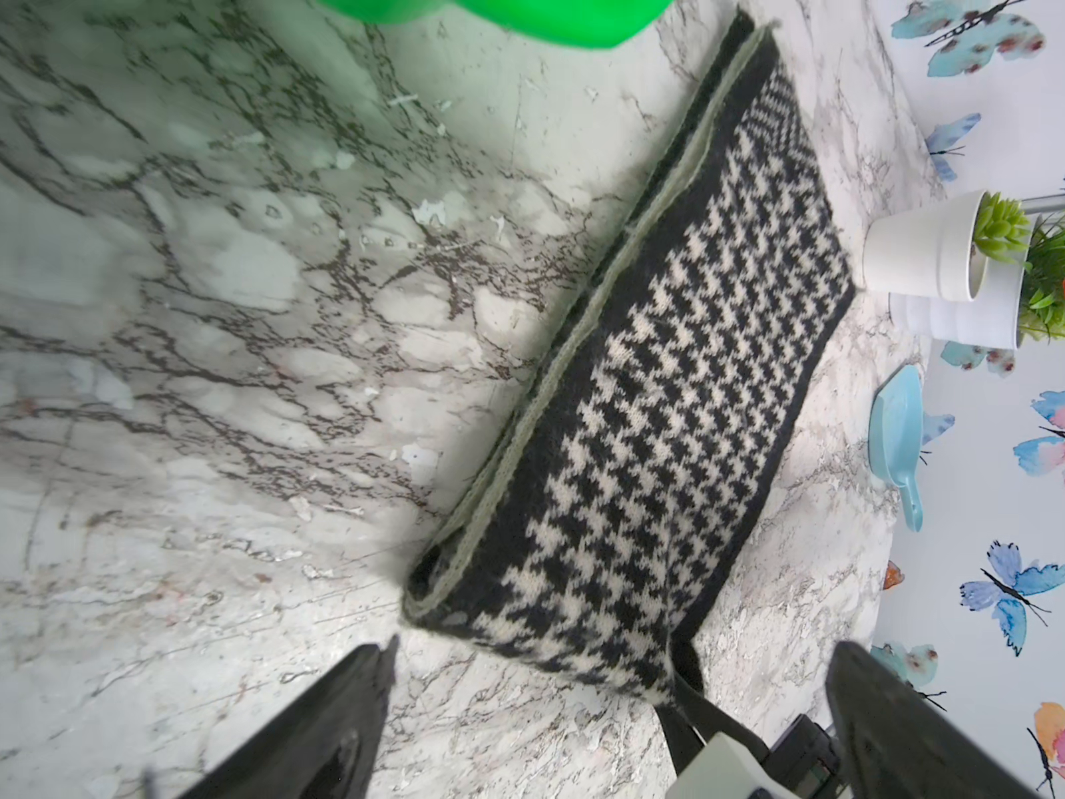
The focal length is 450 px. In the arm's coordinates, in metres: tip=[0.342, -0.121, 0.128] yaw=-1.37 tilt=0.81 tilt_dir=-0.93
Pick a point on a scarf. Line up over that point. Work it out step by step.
Scarf: pixel (681, 388)
Spot straight below the gripper: (400, 510)
Offset right in the image ≈ 0.148 m
Offset up in the image ≈ 0.035 m
Image right, in the arm's axes = (cos(yaw), sin(yaw)) = (cos(-1.37), sin(-1.37)) = (0.199, -0.980)
Image up, in the arm's axes = (-sin(yaw), cos(yaw)) = (0.980, 0.199)
Move = offset right × image right + offset up × image up = 0.148 × (0.199, -0.980) + 0.035 × (0.980, 0.199) = (0.064, -0.138) m
Target = tip + move = (0.342, -0.121) + (0.064, -0.138) = (0.406, -0.259) m
Distance to move = √(0.064² + (-0.138)²) = 0.152 m
Lined up before the move (within 0.02 m)? 0.152 ≥ 0.02, so no
